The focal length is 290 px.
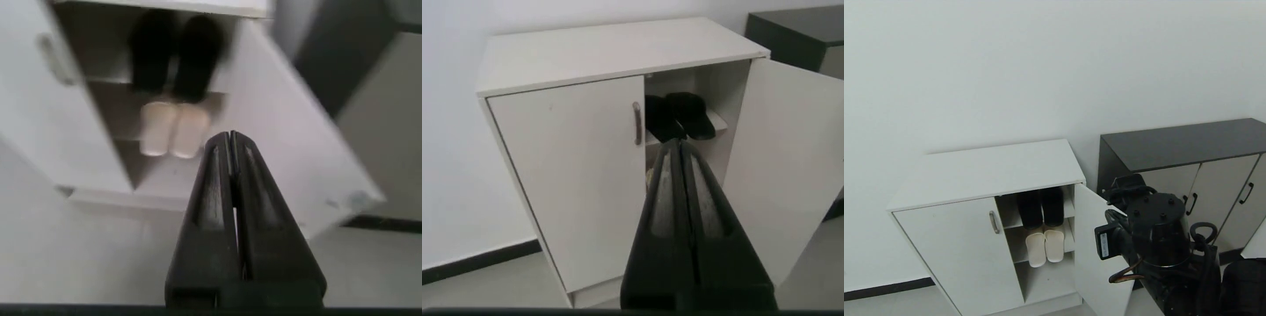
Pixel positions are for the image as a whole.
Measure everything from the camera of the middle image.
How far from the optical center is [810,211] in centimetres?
60.2

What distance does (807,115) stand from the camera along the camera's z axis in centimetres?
51.4

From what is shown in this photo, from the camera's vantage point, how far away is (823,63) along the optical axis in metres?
0.587

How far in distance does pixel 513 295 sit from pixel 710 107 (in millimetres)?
875

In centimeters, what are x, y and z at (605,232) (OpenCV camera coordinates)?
(-6.5, 17.9, 70.0)

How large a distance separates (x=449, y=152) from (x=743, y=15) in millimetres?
854

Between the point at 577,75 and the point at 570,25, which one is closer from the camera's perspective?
the point at 577,75

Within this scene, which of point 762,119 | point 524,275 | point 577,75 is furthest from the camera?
point 524,275

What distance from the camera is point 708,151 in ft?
2.717

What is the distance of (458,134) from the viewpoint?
2.433 ft

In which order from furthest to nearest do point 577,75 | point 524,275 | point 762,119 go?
point 524,275, point 762,119, point 577,75

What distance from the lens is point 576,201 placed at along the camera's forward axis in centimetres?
60.1

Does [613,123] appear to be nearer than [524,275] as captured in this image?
Yes

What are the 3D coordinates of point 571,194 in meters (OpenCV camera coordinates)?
(-0.120, 0.073, 0.585)

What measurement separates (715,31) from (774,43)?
18.3 centimetres

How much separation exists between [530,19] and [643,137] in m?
0.358

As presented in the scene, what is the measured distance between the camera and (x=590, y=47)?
543 millimetres

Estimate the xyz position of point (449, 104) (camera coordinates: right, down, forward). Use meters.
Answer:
(-0.418, -0.122, 0.694)

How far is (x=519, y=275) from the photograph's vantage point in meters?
1.030

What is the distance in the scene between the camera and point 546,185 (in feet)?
1.802

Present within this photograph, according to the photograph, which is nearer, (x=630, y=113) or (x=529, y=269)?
(x=630, y=113)

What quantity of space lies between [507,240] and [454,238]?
0.512 ft

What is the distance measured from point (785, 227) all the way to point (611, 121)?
499mm
